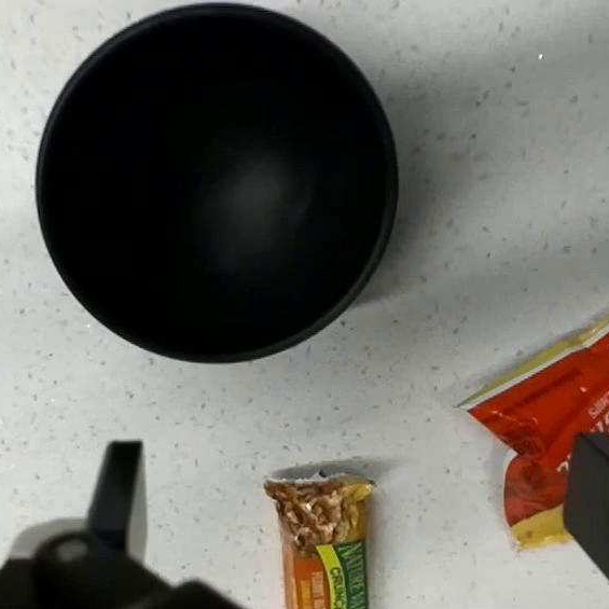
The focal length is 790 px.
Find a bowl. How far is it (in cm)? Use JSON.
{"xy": [218, 181], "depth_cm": 31.9}
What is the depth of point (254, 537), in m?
0.407
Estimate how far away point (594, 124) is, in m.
0.316
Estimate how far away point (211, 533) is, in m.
0.405
